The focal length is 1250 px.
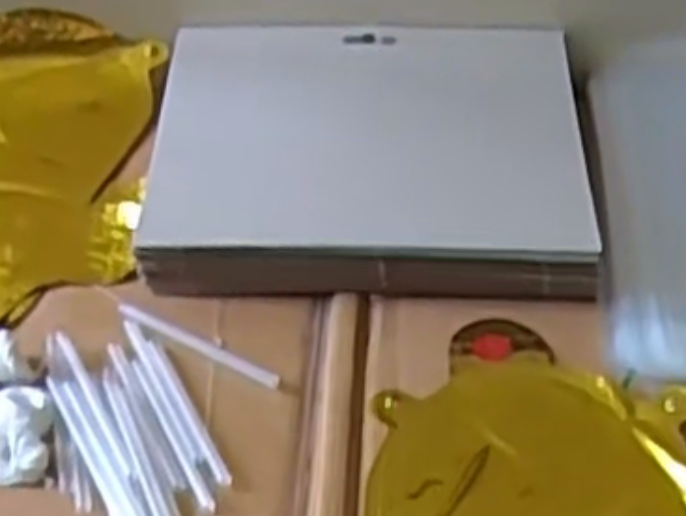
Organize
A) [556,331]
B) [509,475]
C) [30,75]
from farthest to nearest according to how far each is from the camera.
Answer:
[30,75] → [556,331] → [509,475]

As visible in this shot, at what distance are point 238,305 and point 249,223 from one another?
1.62 inches

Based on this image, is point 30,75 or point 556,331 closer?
point 556,331

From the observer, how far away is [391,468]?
469mm

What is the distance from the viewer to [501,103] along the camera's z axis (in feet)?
1.983

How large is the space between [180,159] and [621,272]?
0.674ft

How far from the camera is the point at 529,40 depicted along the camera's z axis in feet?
2.082

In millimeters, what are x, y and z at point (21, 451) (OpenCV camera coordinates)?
(-120, 72, 469)

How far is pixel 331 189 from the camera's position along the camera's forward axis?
0.569 meters

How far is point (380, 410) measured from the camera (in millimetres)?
488

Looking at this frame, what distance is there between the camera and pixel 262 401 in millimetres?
497

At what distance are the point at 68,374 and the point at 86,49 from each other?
0.732ft

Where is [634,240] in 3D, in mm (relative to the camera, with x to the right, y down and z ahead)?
(130, -8, 557)

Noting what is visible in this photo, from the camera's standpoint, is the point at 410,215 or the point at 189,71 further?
the point at 189,71

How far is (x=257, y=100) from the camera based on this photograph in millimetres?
608

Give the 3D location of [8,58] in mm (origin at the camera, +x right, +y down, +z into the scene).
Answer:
(-173, -103, 656)

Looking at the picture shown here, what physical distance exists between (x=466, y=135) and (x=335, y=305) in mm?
115

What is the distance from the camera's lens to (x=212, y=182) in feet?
1.864

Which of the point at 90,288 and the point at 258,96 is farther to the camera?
the point at 258,96

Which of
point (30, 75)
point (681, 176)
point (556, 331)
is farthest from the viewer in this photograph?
point (30, 75)

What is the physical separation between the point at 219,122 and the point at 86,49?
10.8 centimetres

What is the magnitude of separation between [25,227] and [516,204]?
0.743ft

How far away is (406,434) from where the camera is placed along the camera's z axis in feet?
1.572
